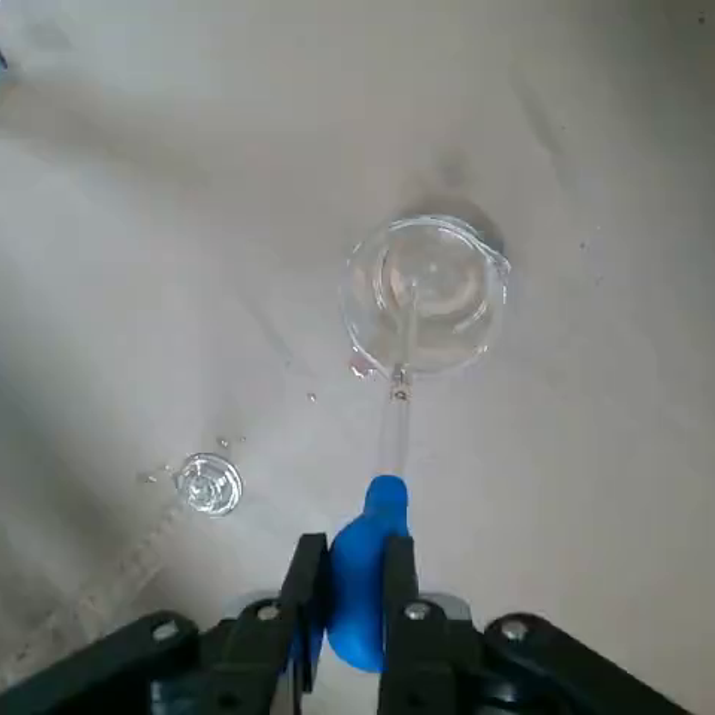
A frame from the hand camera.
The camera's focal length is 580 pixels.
What's the distance from my viewpoint to the blue-bulbed pipette located at x=356, y=583? Report lengths in centimeters. Roughly is fine. Tell me briefly. Maybe 14 centimetres.
